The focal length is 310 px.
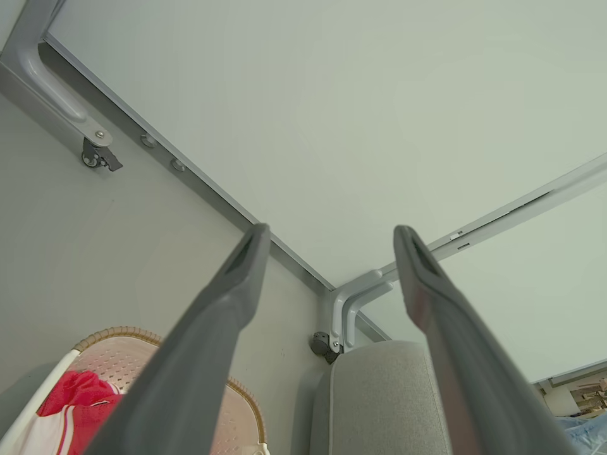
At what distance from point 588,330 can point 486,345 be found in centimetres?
144.3

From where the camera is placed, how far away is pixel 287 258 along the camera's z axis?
99.8 centimetres

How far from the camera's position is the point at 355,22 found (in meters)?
0.539

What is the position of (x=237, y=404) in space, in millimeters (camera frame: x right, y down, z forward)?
(-100, 270, 480)

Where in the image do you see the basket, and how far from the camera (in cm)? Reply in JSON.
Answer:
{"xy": [112, 353], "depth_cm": 40.6}

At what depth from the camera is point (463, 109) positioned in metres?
0.620

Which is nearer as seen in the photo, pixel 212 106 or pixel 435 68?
pixel 435 68

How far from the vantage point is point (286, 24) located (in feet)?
1.808

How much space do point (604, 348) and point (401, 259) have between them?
159.5 cm

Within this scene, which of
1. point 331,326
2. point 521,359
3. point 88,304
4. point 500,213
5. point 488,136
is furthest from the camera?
point 521,359

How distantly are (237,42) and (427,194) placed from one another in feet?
1.775

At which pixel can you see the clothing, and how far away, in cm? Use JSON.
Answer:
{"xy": [75, 404], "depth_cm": 37.9}

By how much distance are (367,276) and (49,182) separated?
30.78 inches

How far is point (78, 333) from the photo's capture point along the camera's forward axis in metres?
0.480

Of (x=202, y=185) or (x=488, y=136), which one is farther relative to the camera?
(x=202, y=185)

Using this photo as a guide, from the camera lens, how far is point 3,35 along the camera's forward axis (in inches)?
18.15

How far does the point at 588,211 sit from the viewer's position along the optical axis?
74.5 cm

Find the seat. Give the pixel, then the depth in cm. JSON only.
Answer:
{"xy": [379, 398], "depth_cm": 59.1}

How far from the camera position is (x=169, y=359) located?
0.210ft

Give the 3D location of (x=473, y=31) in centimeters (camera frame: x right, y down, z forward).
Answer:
(31.1, -36.1, 52.9)
